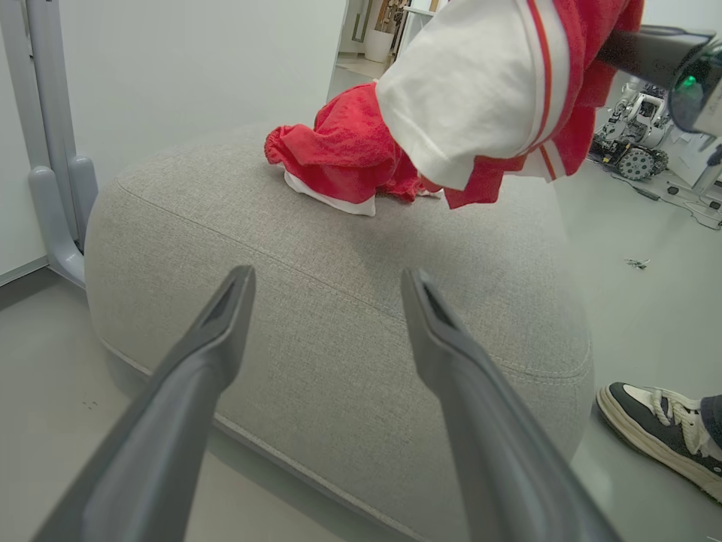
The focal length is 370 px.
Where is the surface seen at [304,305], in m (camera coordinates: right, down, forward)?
(-0.048, 0.029, 0.310)

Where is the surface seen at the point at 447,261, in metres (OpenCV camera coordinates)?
(0.078, -0.009, 0.344)

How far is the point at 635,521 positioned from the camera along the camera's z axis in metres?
0.58

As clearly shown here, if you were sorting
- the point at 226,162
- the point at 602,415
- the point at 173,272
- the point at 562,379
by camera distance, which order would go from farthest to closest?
the point at 602,415, the point at 226,162, the point at 173,272, the point at 562,379

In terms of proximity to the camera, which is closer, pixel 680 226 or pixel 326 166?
pixel 326 166

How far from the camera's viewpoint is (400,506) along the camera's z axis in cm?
35.3

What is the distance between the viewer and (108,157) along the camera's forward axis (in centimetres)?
60.7

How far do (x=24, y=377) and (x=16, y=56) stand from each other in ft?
1.47

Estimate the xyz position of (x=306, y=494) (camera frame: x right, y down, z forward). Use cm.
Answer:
(-7.1, 29.2, 48.0)

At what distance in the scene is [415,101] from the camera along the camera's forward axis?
22.8 centimetres

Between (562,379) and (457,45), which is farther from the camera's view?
(562,379)

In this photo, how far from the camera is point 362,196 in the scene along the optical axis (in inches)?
13.89

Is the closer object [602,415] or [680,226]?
[602,415]

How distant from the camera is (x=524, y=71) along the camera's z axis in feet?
0.65

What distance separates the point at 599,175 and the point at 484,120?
2.98 metres

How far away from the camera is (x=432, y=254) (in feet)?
1.13

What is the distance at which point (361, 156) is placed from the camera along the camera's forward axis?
0.32 metres

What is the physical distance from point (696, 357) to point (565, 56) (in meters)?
1.27

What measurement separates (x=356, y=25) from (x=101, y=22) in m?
4.68

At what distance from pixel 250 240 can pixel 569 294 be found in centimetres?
30.1

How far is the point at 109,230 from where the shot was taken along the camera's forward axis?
0.35 m

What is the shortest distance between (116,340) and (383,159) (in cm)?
37.6

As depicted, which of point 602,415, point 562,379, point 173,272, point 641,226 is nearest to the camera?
point 562,379
